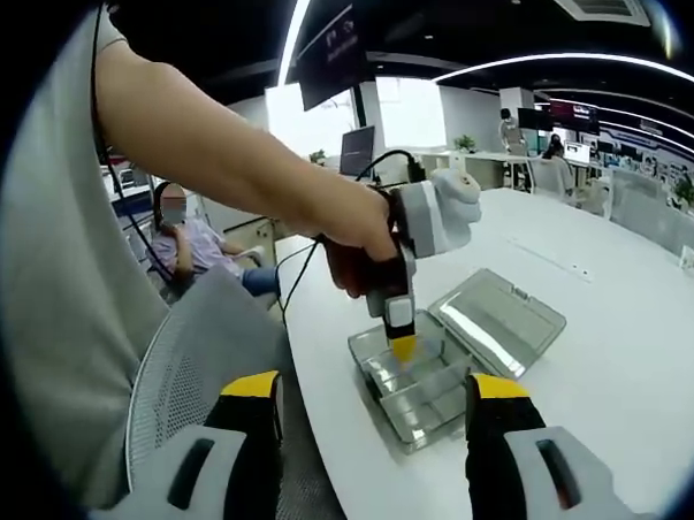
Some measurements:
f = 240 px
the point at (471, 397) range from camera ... 8.1 cm
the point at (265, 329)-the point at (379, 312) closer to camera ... the point at (379, 312)
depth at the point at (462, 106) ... 425.2 cm
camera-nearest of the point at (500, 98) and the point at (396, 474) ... the point at (396, 474)
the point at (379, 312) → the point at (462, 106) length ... 593.9 cm
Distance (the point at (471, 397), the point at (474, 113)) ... 620.5 cm
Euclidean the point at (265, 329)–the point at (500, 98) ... 650.2 cm
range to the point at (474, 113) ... 432.5 cm
